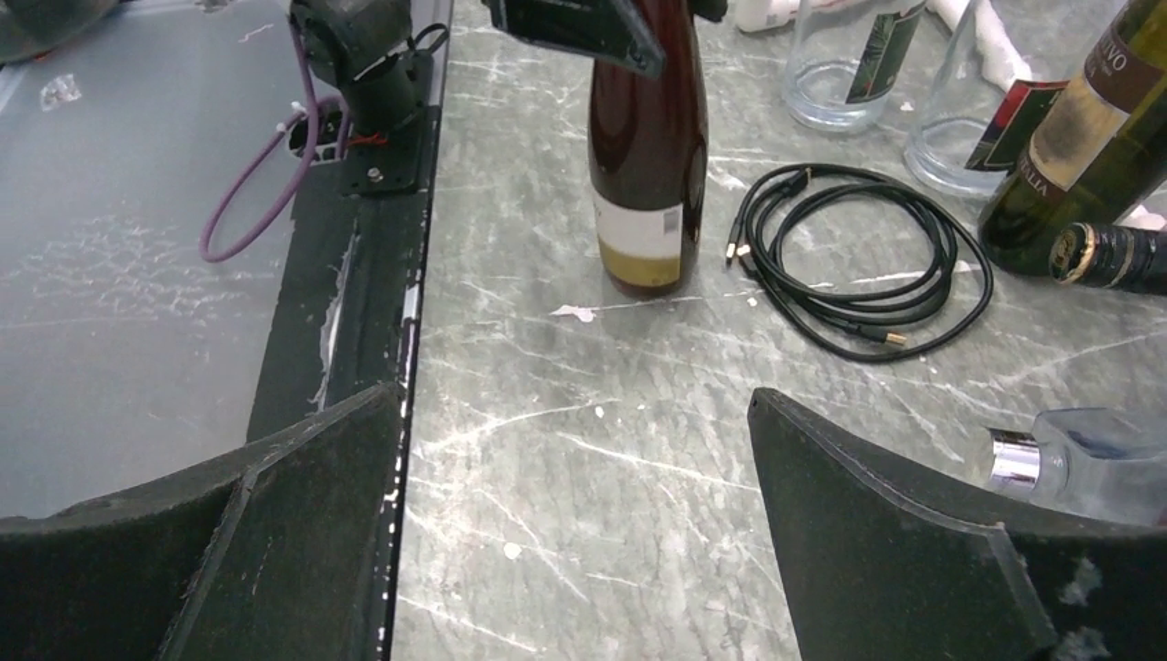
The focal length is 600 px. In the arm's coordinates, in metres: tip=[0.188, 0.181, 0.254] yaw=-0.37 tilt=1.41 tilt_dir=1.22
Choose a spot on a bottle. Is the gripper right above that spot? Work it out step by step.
Bottle: pixel (646, 113)
Spot straight below the gripper: (621, 569)
Error right in the picture: about 0.024 m
Error up in the picture: about 0.203 m
Picture right, in the arm's axes = (cos(yaw), sin(yaw)) = (cos(-0.37), sin(-0.37)) = (0.932, -0.362)
Picture up, in the arm's axes = (-sin(yaw), cos(yaw)) = (0.362, 0.932)
Move = error right * picture right + error up * picture up = 0.024 * (0.932, -0.362) + 0.203 * (0.362, 0.932) = (0.096, 0.181) m
Target = tip + move = (0.188, 0.181) + (0.096, 0.181) = (0.284, 0.362) m
Distance to move = sqrt(0.096^2 + 0.181^2) = 0.205 m
Lined up (within 0.02 m)? 0.205 >= 0.02, so no
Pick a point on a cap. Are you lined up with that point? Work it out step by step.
Cap: pixel (1014, 474)
Spot straight below the gripper: (621, 569)
Error right in the picture: about 0.199 m
Error up in the picture: about 0.029 m
Picture right, in the arm's axes = (cos(yaw), sin(yaw)) = (cos(-0.37), sin(-0.37)) = (0.932, -0.362)
Picture up, in the arm's axes = (-sin(yaw), cos(yaw)) = (0.362, 0.932)
Move = error right * picture right + error up * picture up = 0.199 * (0.932, -0.362) + 0.029 * (0.362, 0.932) = (0.196, -0.045) m
Target = tip + move = (0.188, 0.181) + (0.196, -0.045) = (0.384, 0.136) m
Distance to move = sqrt(0.196^2 + (-0.045)^2) = 0.201 m
Lined up (within 0.02 m)? 0.201 >= 0.02, so no
